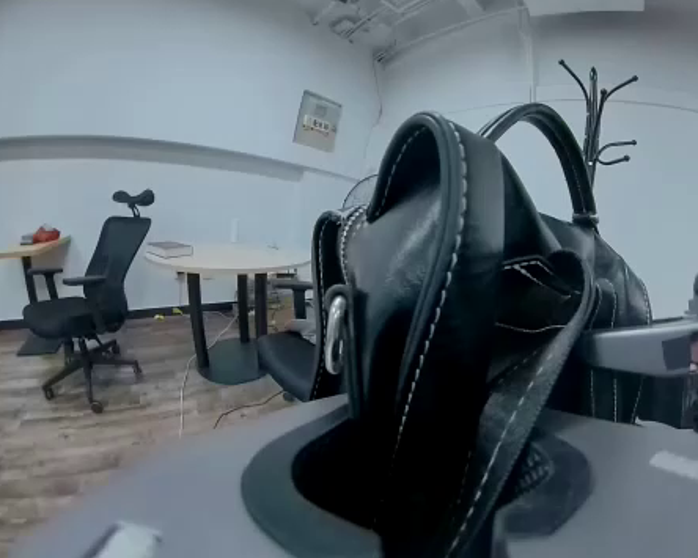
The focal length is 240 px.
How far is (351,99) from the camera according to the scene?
7.197ft

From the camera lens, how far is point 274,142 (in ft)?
6.507

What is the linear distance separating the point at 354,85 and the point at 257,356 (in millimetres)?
2692

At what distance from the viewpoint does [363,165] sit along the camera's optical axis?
247.5 cm

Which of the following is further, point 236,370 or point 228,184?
point 228,184

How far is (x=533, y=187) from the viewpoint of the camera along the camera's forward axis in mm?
1189

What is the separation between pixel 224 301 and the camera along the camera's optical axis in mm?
2320

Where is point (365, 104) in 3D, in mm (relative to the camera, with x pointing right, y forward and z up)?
(90, 2276, 1901)

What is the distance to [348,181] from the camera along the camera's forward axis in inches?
97.93

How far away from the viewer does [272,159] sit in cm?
203.0

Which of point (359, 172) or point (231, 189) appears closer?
point (231, 189)

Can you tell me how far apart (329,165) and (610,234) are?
2426 millimetres

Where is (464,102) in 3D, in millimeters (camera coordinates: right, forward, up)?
(853, 1509, 1460)

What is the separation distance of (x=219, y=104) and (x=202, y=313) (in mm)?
1620

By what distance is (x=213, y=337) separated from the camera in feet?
5.941

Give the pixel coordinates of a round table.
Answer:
(231,260)

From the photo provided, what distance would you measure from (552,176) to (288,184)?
221.6 cm

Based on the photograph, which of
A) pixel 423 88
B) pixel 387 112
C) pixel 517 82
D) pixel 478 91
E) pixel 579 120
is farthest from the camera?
pixel 387 112
